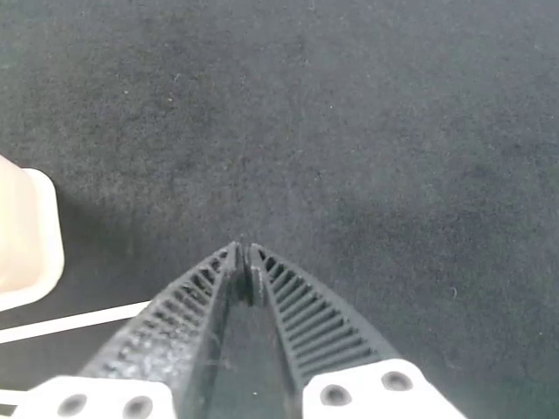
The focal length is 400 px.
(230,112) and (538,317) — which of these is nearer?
(538,317)

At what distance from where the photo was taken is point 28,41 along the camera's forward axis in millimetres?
241

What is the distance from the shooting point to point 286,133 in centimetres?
20.6

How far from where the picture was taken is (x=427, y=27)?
0.706 feet

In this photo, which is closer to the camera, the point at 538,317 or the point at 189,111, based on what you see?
the point at 538,317

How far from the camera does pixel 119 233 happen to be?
19.9 cm

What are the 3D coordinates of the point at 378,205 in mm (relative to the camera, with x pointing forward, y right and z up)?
(189, 50, -1)

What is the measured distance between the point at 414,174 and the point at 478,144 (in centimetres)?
3.4

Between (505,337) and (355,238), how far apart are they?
7.3 centimetres

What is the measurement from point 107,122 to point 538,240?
8.72 inches

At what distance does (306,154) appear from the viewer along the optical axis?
201 mm

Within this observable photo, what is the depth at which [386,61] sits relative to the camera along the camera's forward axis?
0.212 metres

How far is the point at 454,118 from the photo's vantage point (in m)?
0.198

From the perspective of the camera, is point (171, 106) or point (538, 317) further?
point (171, 106)

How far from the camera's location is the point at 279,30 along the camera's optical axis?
0.739 feet

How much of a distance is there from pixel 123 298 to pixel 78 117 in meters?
0.105

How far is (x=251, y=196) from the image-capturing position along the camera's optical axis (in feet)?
0.647

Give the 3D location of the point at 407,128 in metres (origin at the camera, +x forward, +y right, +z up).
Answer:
(0.199, 0.067, 0.038)

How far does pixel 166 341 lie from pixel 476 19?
223 mm

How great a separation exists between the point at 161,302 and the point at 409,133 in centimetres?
14.9

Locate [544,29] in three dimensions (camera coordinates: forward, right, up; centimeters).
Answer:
(20.8, 14.2, 9.2)
